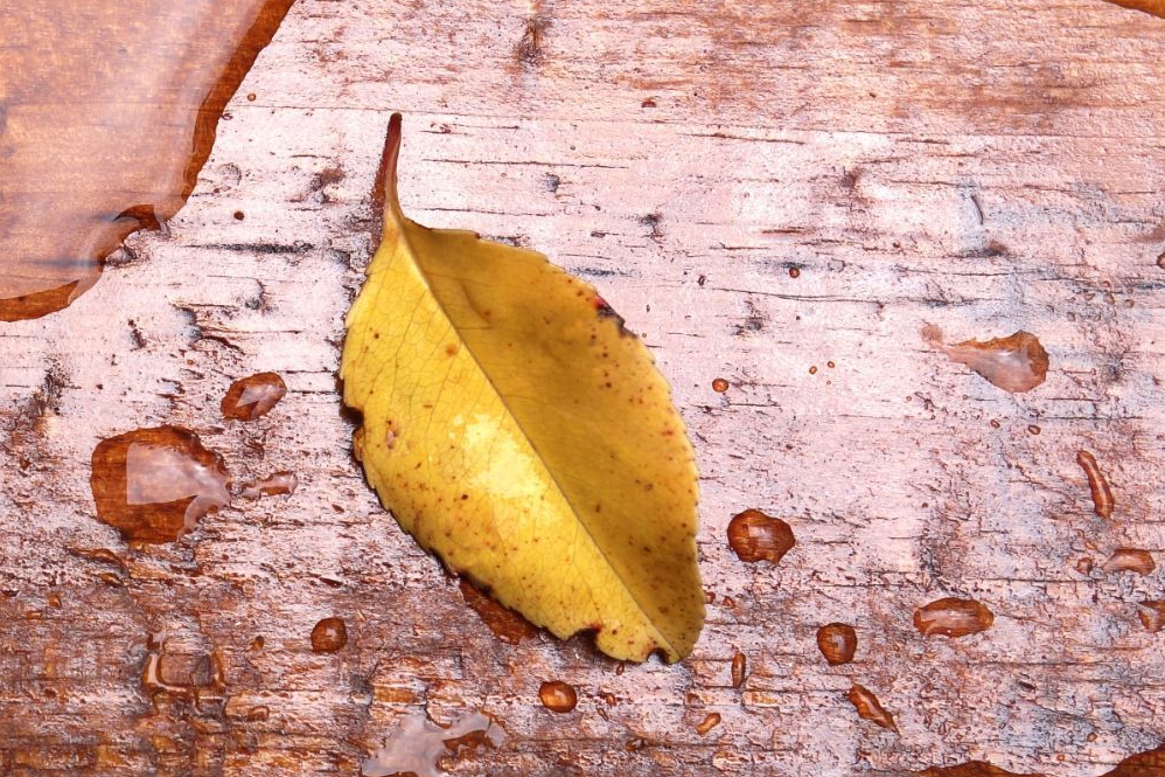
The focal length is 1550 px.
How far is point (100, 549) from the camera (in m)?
0.11
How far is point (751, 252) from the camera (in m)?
0.11
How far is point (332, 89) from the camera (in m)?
0.11
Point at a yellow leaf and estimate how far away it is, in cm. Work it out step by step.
Position in the image: (523, 436)
Endpoints: (384, 148), (679, 656)
Size in the image = √((679 - 384)² + (656 - 148)²) = 587 px
Real size ≈ 4.0 cm
Depth = focal length · real size / size in the image = 1550 · 4.0 / 587 = 10.6 cm
